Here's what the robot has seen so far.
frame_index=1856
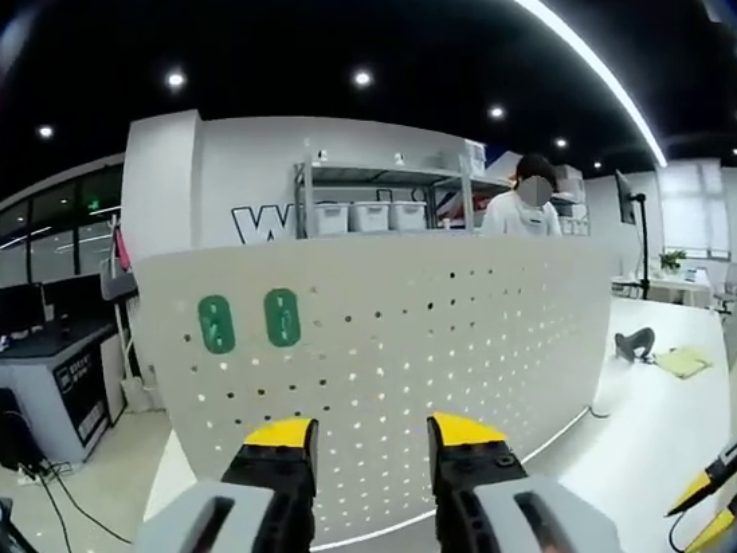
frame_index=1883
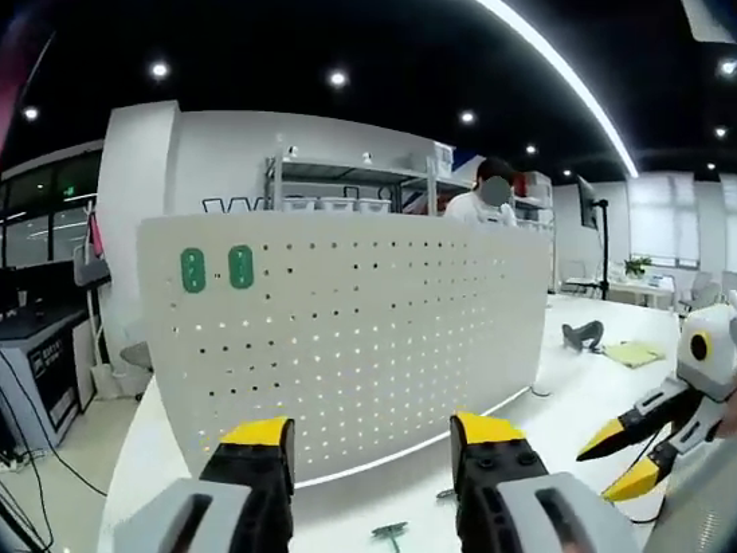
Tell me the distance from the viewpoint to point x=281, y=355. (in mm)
296
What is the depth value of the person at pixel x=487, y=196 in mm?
1457
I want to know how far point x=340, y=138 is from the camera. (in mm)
2834
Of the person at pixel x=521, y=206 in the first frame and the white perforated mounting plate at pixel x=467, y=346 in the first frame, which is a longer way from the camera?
person
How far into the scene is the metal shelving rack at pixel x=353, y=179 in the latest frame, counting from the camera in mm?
2746
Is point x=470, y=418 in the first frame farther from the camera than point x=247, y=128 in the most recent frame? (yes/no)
No
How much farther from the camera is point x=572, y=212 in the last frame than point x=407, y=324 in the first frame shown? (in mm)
3987
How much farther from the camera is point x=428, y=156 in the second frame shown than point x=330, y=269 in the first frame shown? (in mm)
2439
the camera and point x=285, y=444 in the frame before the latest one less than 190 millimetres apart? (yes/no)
Yes
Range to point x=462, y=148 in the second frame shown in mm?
3749
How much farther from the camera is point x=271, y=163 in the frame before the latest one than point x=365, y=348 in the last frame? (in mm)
2082
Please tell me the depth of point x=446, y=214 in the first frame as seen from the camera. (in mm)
3097
